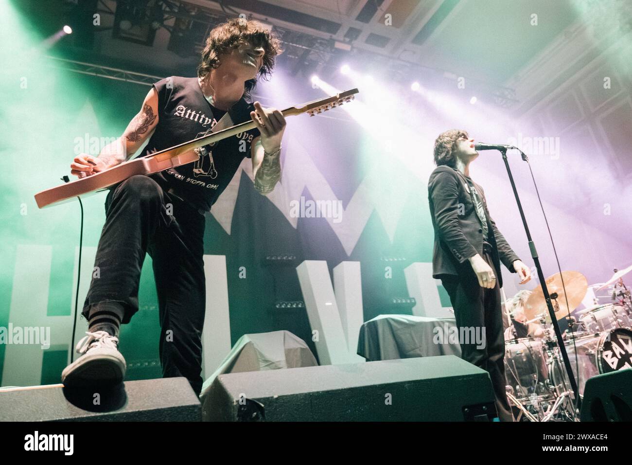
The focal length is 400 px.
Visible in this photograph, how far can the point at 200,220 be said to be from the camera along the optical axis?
6.22ft

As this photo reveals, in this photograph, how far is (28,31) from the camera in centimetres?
462

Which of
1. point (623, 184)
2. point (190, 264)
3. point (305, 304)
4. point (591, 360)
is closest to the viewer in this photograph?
point (190, 264)

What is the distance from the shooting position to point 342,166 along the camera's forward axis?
20.0 ft

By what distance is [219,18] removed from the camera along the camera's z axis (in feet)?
16.6

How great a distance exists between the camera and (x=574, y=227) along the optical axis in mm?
6836

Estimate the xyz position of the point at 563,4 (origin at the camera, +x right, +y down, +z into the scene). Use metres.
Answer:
(3.86, -3.55, 6.20)

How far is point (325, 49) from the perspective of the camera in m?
5.75

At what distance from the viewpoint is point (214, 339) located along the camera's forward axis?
14.3 feet

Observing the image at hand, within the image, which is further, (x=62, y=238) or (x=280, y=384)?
(x=62, y=238)

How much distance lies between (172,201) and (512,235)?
6717 mm

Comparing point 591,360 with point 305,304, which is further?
point 305,304

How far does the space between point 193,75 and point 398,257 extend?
4.05 m

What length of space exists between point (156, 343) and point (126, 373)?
39 cm

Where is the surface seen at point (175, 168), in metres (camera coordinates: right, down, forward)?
(-0.65, -0.30, 1.83)

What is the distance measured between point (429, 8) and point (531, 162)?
3419 millimetres

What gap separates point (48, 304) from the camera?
3979 millimetres

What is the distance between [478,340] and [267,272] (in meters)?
3.11

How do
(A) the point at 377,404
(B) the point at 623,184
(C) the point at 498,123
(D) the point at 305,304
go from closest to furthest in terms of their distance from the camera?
(A) the point at 377,404 < (D) the point at 305,304 < (B) the point at 623,184 < (C) the point at 498,123

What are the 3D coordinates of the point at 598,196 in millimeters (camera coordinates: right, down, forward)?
(4645, -588, 6551)

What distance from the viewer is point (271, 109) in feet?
5.91

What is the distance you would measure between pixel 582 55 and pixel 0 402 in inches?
334

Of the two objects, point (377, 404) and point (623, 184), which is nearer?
point (377, 404)
